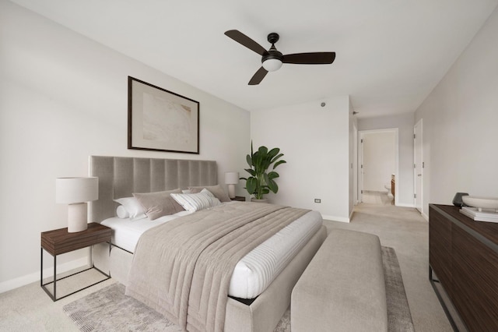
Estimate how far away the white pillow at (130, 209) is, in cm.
233.6
